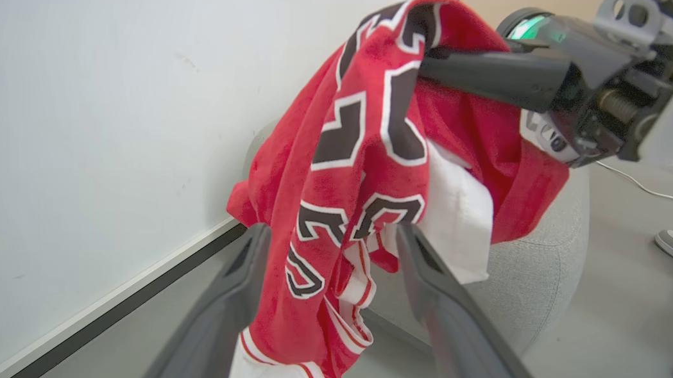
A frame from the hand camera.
- Okay, how far behind the surface at (328, 162) does the surface at (127, 180) sit? (in meters)
- 0.397 m
- does the surface at (534, 290) sit closer to the lens than the surface at (394, 178) does
Return a boolean.
- false
- In terms of depth, which comes first from the camera: the surface at (395, 15) or the surface at (45, 109)?
- the surface at (395, 15)
- Depth of the surface at (485, 41) from the viewer? (in meters)
- 0.144 m
- what is distance between the surface at (394, 178) and the surface at (45, 109)
(in meters)
- 0.500 m
